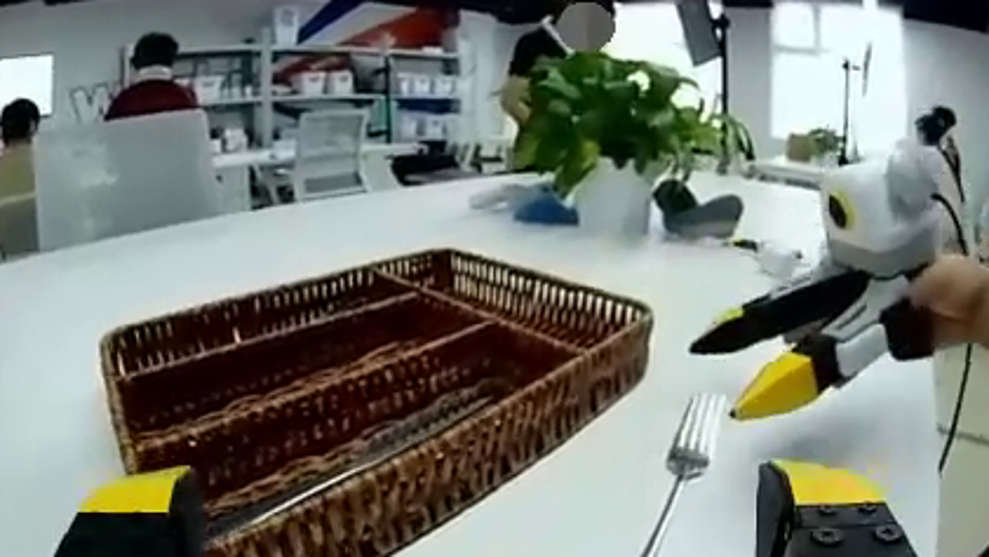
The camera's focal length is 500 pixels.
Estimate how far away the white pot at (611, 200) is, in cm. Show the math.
Physical size ~ 12.6 cm
Edges: (574, 195), (649, 201)
Apparent size = sqrt((649 - 574)**2 + (201 - 195)**2) = 75 px
Depth = focal length * physical size / apparent size = 500 * 12.6 / 75 = 84.0 cm
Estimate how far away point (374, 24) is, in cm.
443.3
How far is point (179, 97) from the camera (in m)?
1.726
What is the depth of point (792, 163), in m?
3.171
